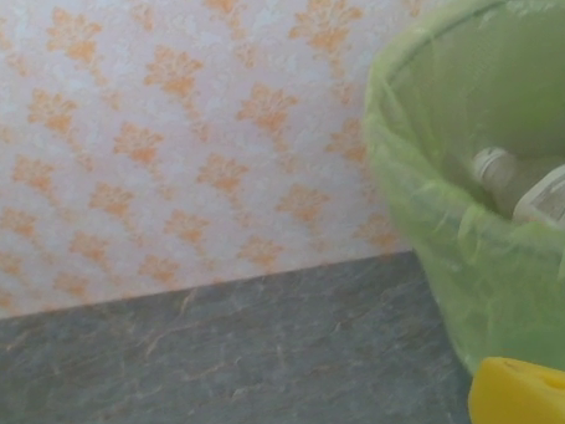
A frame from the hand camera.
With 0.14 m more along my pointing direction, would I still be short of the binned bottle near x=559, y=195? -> yes
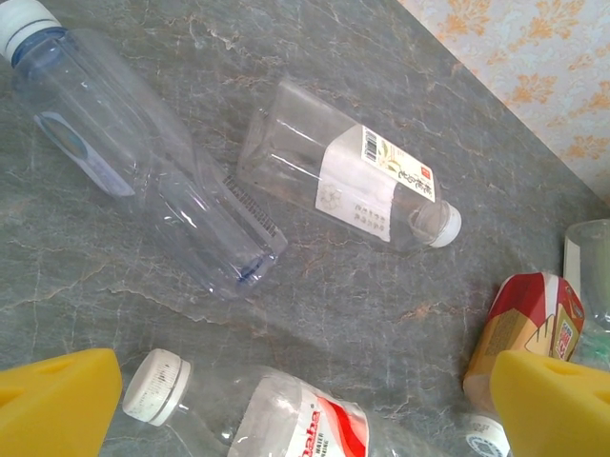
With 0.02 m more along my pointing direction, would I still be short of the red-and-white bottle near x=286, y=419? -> yes
